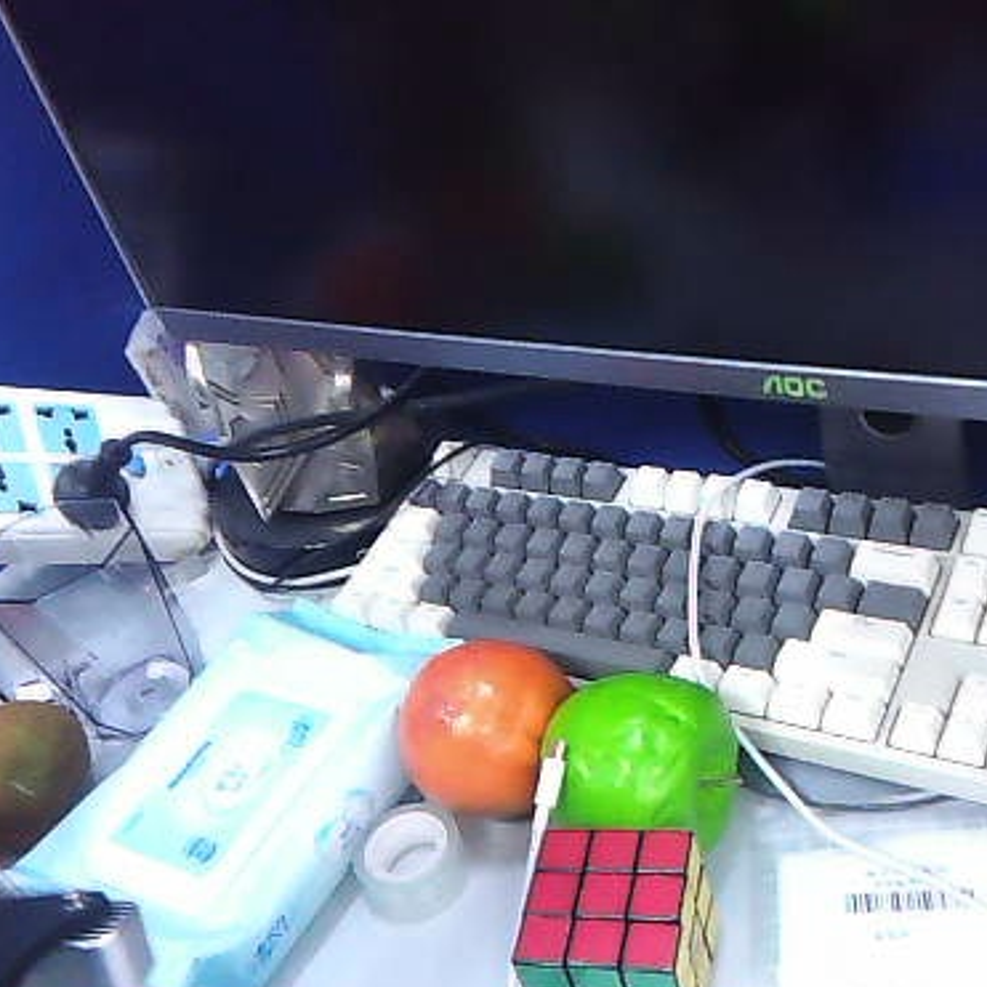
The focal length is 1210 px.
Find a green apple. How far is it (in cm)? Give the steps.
Pixel: (650, 743)
Opposite edges: (543, 739), (735, 769)
Size in the image = √((735 - 543)² + (769 - 739)²) = 194 px
Real size ≈ 7.7 cm
Distance from the camera = focal length × real size / size in the image = 1210 × 7.7 / 194 = 48.0 cm
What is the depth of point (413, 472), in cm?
68.5
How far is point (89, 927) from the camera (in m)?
0.342
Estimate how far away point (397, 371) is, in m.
0.644
